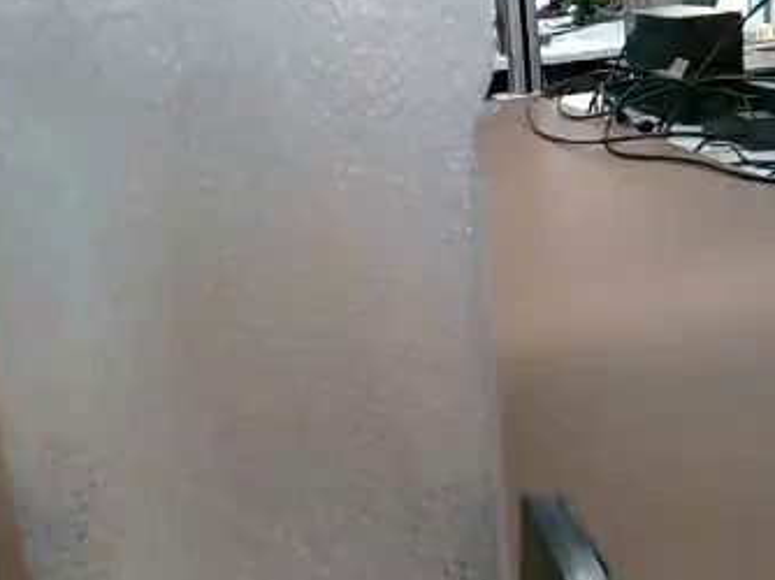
**Question:** Determine the left-right offset of the bottle from the fingertips. In centimetres, please. Format: JSON Positive means right.
**Answer:** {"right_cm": -0.2}

**Question:** Estimate the distance between the camera and the bottle. In centimetres, please. Format: JSON
**Answer:** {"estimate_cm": 11.3}

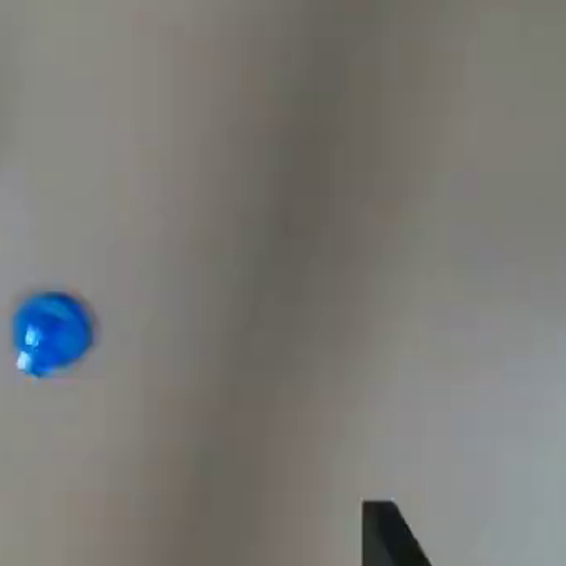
**Question:** Determine the left-right offset of the cap from the fingertips. In centimetres, please. Format: JSON Positive means right.
**Answer:** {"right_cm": -12.7}

**Question:** Estimate the distance between the camera and the cap. In centimetres, please. Format: JSON
**Answer:** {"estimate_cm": 53.8}

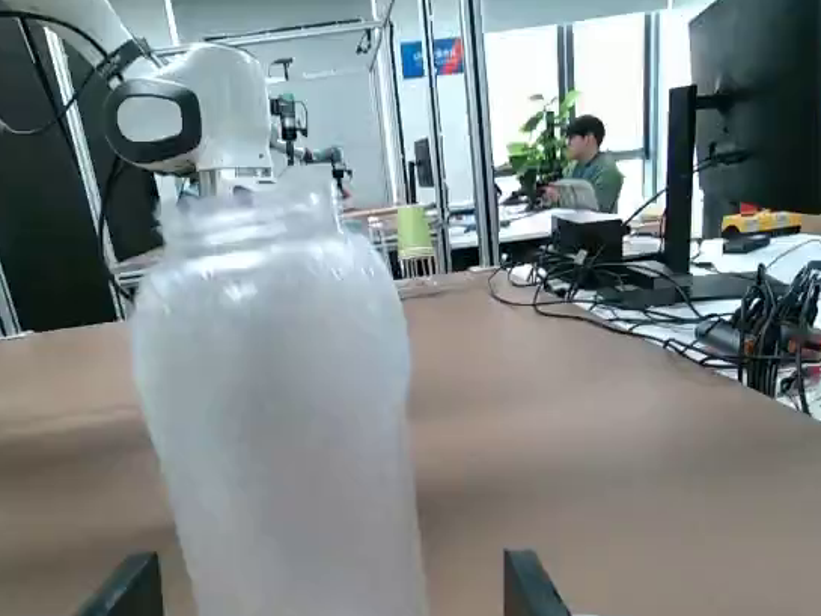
**Question:** Determine the left-right offset of the bottle from the fingertips. In centimetres, please. Format: JSON Use signs: + is right.
**Answer:** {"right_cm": -1.5}

**Question:** Estimate the distance between the camera and the bottle. In centimetres, please. Format: JSON
**Answer:** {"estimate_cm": 16.0}

